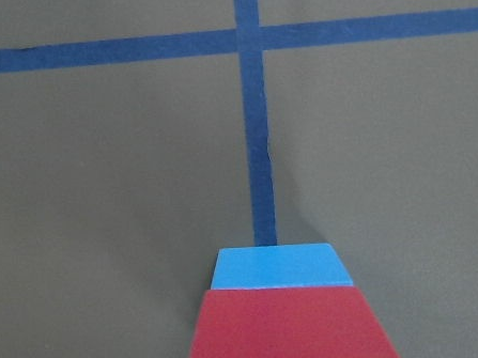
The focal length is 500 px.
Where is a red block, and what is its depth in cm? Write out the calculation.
Location: (296, 344)
Edges: (194, 339), (387, 339)
Apparent size = 387 - 194 = 193 px
Real size ≈ 5.1 cm
Depth = focal length · real size / apparent size = 500 · 5.1 / 193 = 13.2 cm
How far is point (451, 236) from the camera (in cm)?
21.5
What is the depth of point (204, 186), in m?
0.214
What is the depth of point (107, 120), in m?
0.213
